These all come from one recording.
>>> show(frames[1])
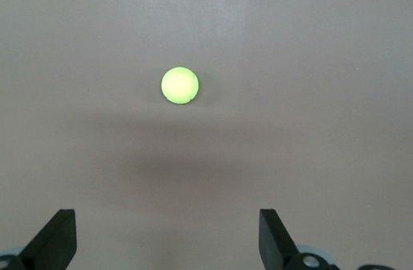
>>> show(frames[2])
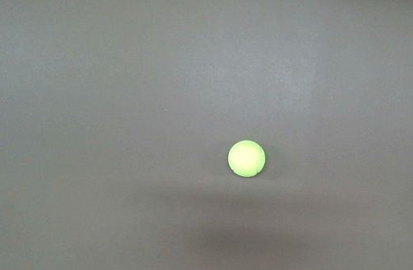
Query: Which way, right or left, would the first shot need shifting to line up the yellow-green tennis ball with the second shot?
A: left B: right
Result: B
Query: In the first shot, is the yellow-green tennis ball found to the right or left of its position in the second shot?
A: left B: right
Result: A
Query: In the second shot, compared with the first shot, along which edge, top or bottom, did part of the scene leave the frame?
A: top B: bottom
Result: B
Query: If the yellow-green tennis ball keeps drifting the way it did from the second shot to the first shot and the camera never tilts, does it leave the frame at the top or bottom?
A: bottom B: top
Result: B
